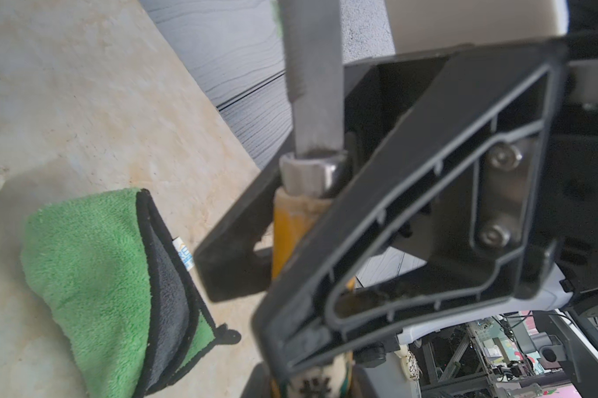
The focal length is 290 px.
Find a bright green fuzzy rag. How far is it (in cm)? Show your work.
Pixel: (99, 310)
Edges: (52, 314), (150, 300)
Size in pixels = √((150 − 52)² + (314 − 300)²) = 99 px
True size ≈ 6.5 cm
Distance from the camera = focal length × true size / size in pixels = 290 × 6.5 / 99 = 19.0 cm
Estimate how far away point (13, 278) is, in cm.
19.9
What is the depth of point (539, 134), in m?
0.068
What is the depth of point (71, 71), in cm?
30.6
